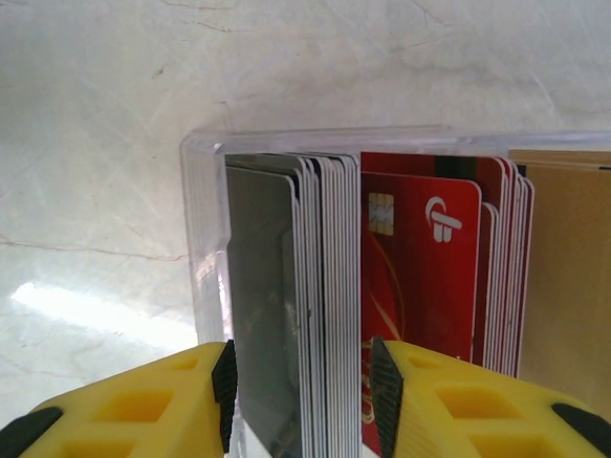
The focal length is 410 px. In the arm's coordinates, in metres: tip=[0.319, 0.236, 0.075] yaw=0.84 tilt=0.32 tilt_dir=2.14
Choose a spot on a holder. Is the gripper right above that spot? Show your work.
Holder: pixel (203, 239)
Going straight down, the gripper lands at: (302, 359)
Offset right in the image ≈ -0.030 m
Offset up in the image ≈ 0.014 m
Image right, in the arm's axes = (cos(yaw), sin(yaw)) = (cos(0.84), sin(0.84)) = (0.667, 0.745)
Image up, in the arm's axes = (-sin(yaw), cos(yaw)) = (-0.745, 0.667)
Move = offset right × image right + offset up × image up = -0.030 × (0.667, 0.745) + 0.014 × (-0.745, 0.667) = (-0.030, -0.013) m
Target = tip + move = (0.319, 0.236) + (-0.030, -0.013) = (0.289, 0.223) m
Distance to move = √((-0.030)² + (-0.013)²) = 0.033 m
Lined up (within 0.02 m)? 0.033 ≥ 0.02, so no
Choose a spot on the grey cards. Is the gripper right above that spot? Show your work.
Grey cards: pixel (282, 268)
Going straight down, the gripper lands at: (302, 359)
Offset right in the image ≈ -0.005 m
Offset up in the image ≈ 0.020 m
Image right, in the arm's axes = (cos(yaw), sin(yaw)) = (cos(0.84), sin(0.84)) = (0.667, 0.745)
Image up, in the arm's axes = (-sin(yaw), cos(yaw)) = (-0.745, 0.667)
Move = offset right × image right + offset up × image up = -0.005 × (0.667, 0.745) + 0.020 × (-0.745, 0.667) = (-0.018, 0.010) m
Target = tip + move = (0.319, 0.236) + (-0.018, 0.010) = (0.301, 0.246) m
Distance to move = √((-0.018)² + 0.010²) = 0.021 m
Lined up (within 0.02 m)? 0.021 ≥ 0.02, so no
